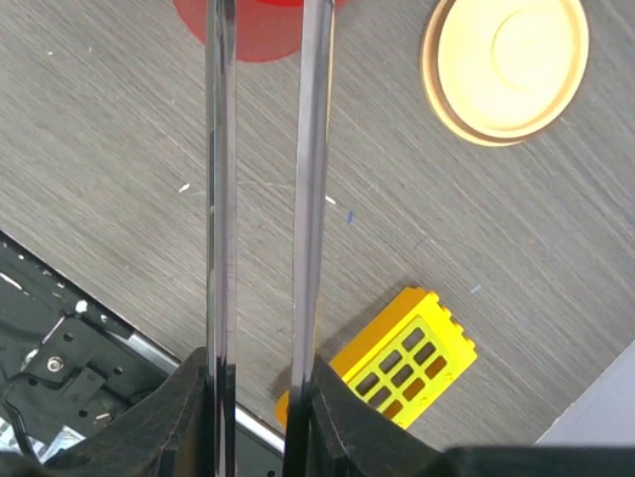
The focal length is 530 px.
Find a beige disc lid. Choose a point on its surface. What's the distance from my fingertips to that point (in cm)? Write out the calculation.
Where the fingertips would meet: pixel (257, 362), depth ≈ 14.9 cm
Beige disc lid: pixel (505, 48), depth ≈ 33.9 cm
Forward = object depth - fingertip depth = 33.9 - 14.9 = 19.0 cm
Right of the fingertips ≈ 15.7 cm
Down from the fingertips ≈ -18.1 cm
Distance = √(forward² + right² + down²) = √(19.0² + 15.7² + (-18.1)²) = 30.6 cm
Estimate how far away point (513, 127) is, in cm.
35.6
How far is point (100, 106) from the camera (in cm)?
32.6
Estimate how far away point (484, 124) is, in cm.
35.4
